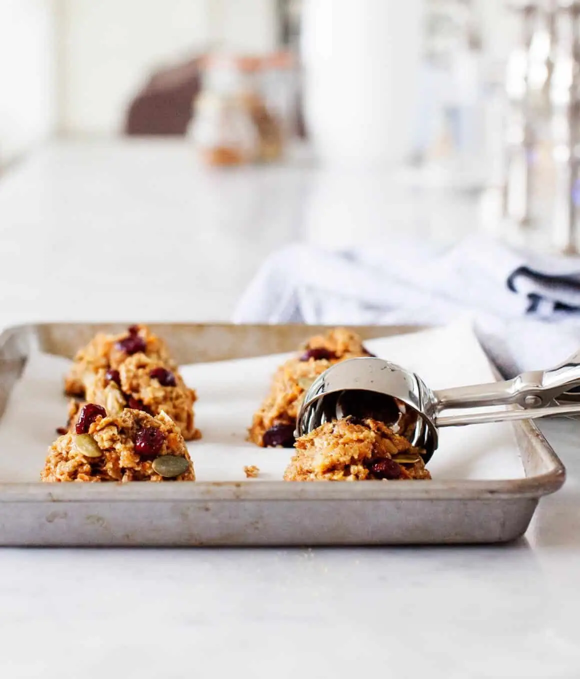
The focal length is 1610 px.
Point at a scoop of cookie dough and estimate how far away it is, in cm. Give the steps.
Location: (119, 450)
Opposite edges: (49, 453), (186, 447)
Size in pixels = sqrt((186 - 49)**2 + (453 - 447)**2) = 137 px
True size ~ 5.4 cm
Distance from the camera = focal length * true size / size in pixels = 1610 * 5.4 / 137 = 63.5 cm
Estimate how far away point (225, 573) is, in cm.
59.4
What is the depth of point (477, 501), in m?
0.597
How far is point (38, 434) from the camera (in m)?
0.729
